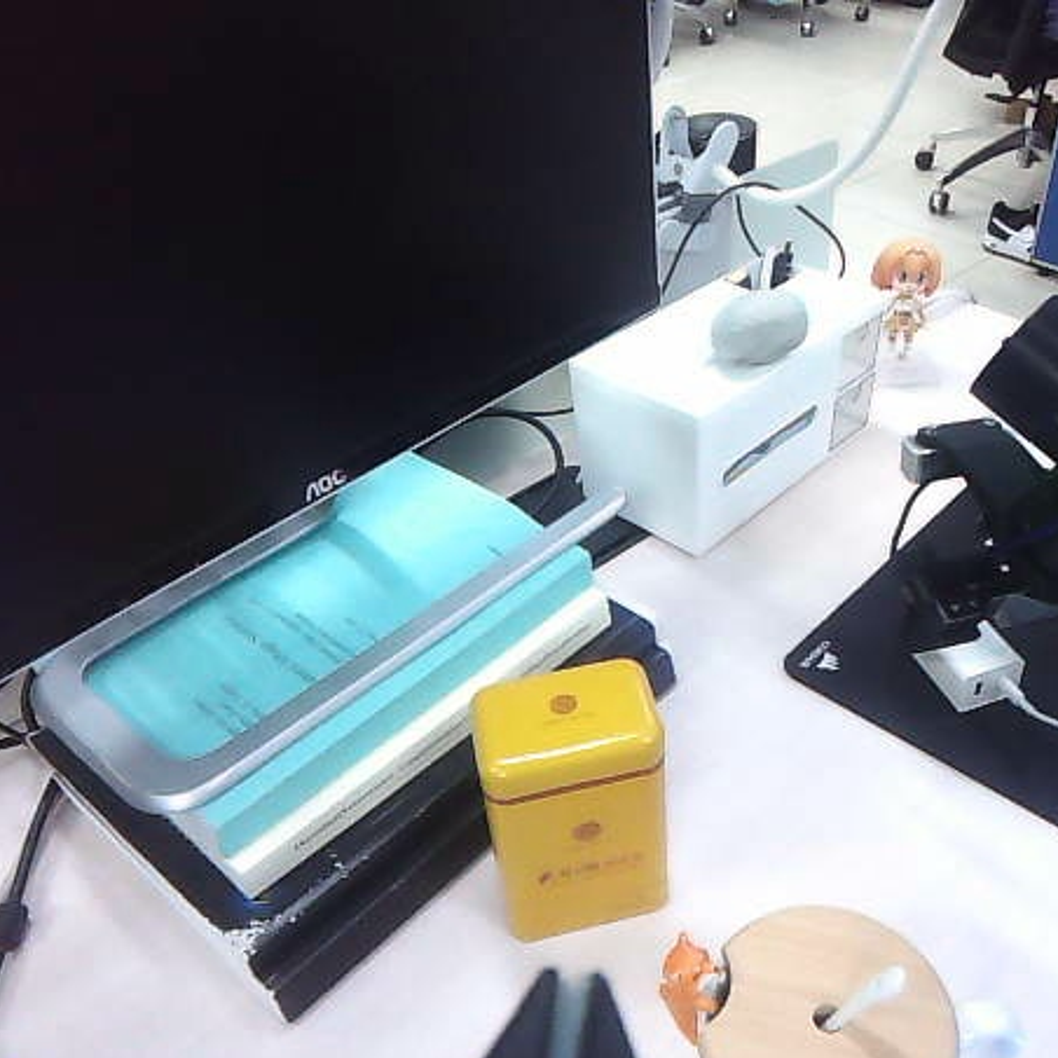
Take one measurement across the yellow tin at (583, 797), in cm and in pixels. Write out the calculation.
True size ≈ 8.1 cm
Edges: (490, 816), (664, 782)
Apparent size = √((664 - 490)² + (816 - 782)²) = 177 px
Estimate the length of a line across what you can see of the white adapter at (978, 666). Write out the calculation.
True size ≈ 5.2 cm
Edges: (936, 687), (1014, 649)
Apparent size = √((1014 - 936)² + (687 - 649)²) = 87 px
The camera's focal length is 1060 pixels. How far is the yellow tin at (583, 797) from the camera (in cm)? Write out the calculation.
Distance from the camera = focal length · true size / apparent size = 1060 · 8.1 / 177 = 48.5 cm
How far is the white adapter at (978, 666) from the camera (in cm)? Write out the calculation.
Distance from the camera = focal length · true size / apparent size = 1060 · 5.2 / 87 = 63.4 cm
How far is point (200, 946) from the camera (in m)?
0.546
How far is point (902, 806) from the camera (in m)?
0.607
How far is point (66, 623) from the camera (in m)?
0.458
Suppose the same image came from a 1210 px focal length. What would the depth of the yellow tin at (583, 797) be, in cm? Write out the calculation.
Distance from the camera = focal length · true size / apparent size = 1210 · 8.1 / 177 = 55.4 cm
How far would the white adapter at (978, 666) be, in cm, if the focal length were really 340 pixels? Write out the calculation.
Distance from the camera = focal length · true size / apparent size = 340 · 5.2 / 87 = 20.3 cm
